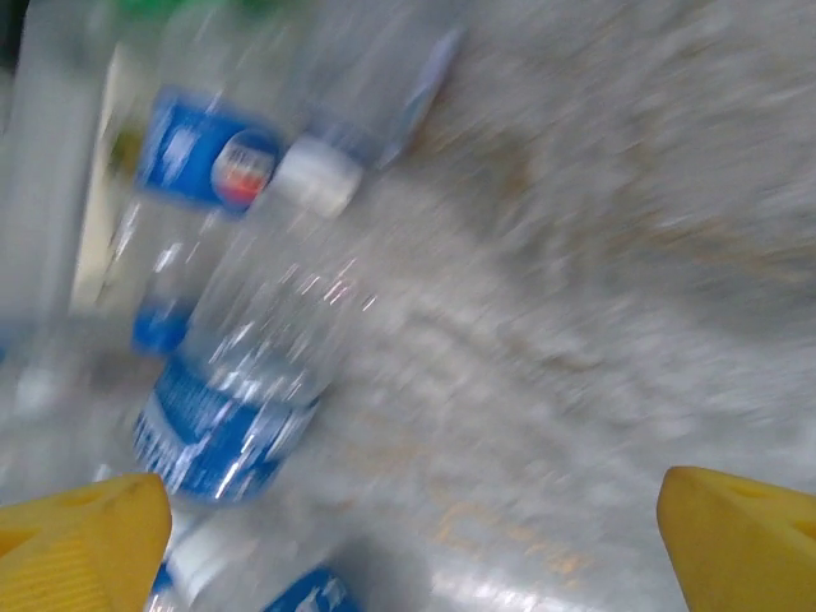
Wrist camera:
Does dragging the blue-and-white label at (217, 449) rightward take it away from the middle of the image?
no
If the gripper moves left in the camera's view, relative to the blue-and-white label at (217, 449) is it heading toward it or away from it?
toward it
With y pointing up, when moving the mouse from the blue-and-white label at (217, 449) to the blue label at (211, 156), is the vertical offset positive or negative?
positive
